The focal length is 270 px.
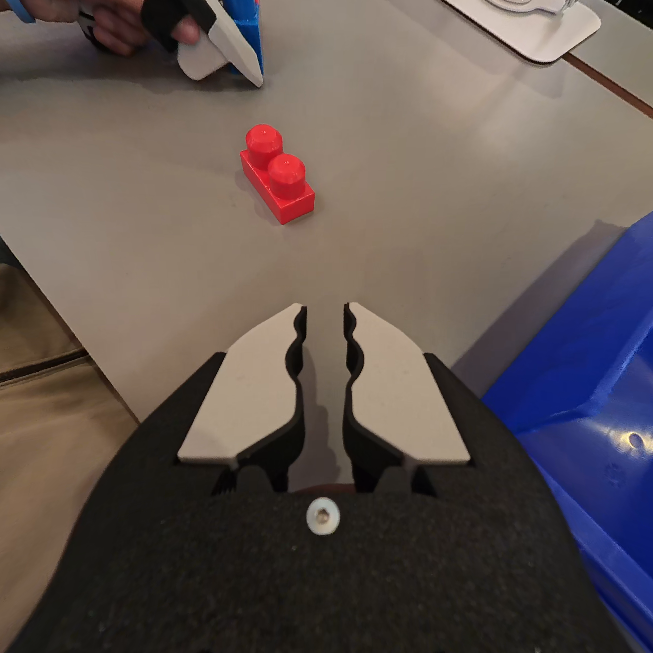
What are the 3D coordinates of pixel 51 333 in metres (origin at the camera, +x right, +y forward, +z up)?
(-0.249, 0.248, -0.006)

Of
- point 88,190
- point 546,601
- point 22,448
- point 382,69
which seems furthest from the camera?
point 382,69

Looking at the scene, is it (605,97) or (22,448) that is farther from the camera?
(605,97)

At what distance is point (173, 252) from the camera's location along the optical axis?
0.676ft

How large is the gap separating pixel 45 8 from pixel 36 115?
0.08m

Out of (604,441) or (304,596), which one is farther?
(604,441)

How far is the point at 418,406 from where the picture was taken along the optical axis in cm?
7.5

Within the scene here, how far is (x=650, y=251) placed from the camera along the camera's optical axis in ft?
0.54

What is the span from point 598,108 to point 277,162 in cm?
38.5

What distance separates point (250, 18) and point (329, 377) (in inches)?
12.26

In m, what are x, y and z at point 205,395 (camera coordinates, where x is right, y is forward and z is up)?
(-0.034, 0.078, -0.020)

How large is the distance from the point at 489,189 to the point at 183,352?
0.30 m

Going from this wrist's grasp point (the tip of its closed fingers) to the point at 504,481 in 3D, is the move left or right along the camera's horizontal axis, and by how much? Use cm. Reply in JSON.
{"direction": "right", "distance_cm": 3.8}

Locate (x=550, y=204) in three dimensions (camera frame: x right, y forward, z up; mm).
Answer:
(211, 258, 115)

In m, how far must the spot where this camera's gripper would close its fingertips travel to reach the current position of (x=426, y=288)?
0.11

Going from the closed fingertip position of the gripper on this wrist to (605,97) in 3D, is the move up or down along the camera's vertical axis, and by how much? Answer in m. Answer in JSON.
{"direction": "up", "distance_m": 0.257}

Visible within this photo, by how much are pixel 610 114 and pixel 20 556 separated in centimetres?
62.5

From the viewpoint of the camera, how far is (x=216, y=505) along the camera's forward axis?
5.0cm

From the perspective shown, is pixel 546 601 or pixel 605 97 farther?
pixel 605 97

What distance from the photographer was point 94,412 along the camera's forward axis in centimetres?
18.3

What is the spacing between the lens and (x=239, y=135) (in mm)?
248

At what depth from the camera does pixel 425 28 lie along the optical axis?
0.33m

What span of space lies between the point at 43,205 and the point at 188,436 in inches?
10.12

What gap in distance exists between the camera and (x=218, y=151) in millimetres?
240

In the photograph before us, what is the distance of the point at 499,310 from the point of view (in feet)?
0.71

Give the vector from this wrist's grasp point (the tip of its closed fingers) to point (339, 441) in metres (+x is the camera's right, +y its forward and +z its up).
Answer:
(0.009, 0.032, -0.084)

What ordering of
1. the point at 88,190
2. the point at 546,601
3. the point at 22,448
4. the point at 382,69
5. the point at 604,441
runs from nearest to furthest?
the point at 546,601, the point at 22,448, the point at 604,441, the point at 88,190, the point at 382,69
